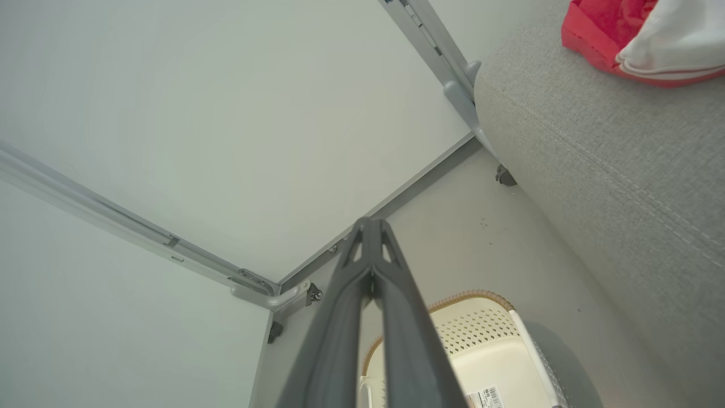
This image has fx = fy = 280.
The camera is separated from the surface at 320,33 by 645 mm.
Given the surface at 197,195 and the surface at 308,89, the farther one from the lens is the surface at 197,195.
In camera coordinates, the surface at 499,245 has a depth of 648 mm.
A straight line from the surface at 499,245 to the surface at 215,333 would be 905 mm long.
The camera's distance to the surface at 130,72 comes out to 668 mm.
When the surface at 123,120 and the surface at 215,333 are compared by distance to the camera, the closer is the surface at 123,120.
